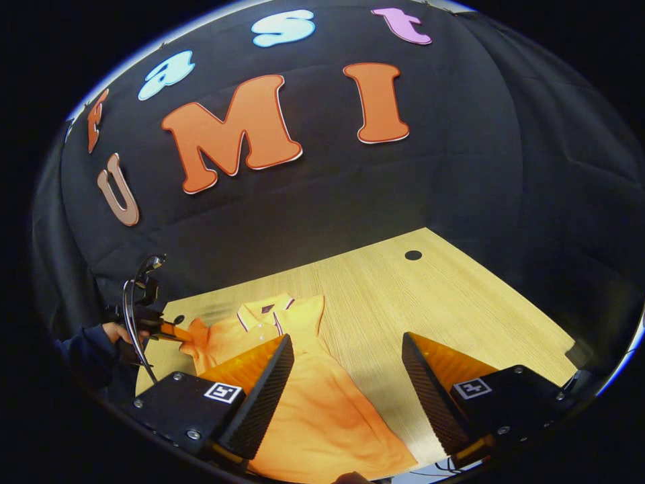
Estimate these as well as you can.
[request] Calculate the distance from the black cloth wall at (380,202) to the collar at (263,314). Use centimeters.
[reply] 50.3
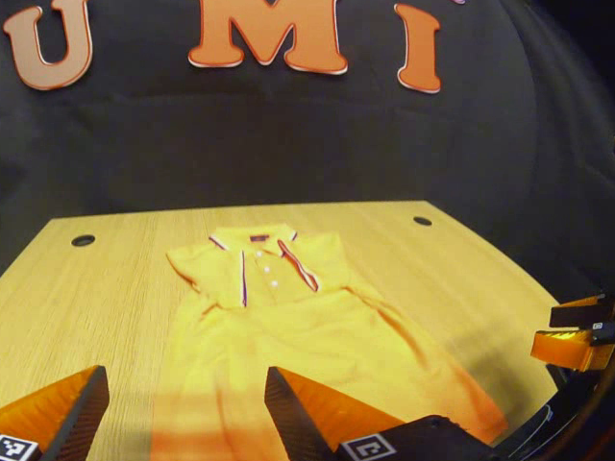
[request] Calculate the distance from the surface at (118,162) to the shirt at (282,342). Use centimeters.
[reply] 55.1
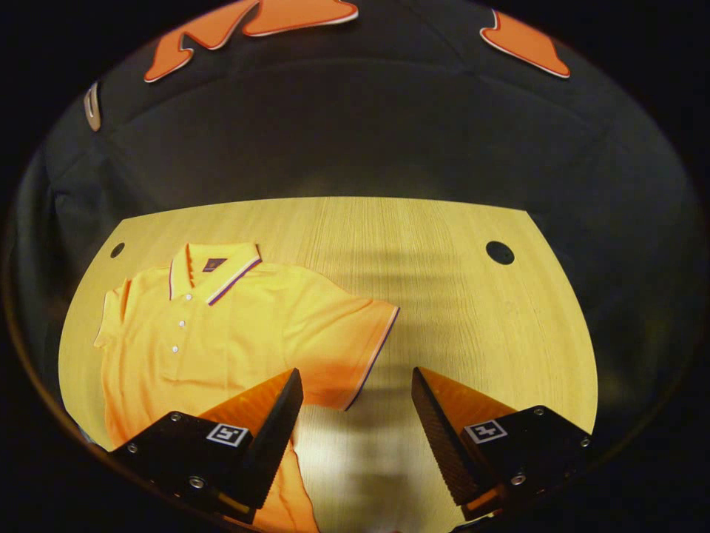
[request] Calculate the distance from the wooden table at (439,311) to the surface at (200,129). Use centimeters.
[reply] 48.5
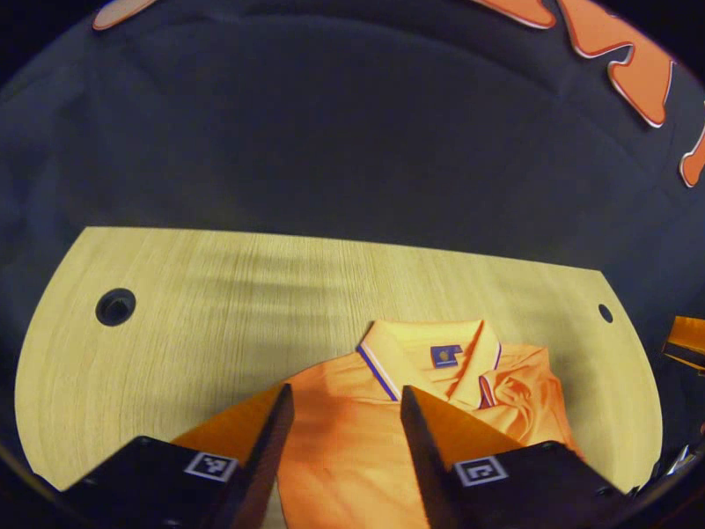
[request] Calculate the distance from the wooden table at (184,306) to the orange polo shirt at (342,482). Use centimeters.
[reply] 27.5
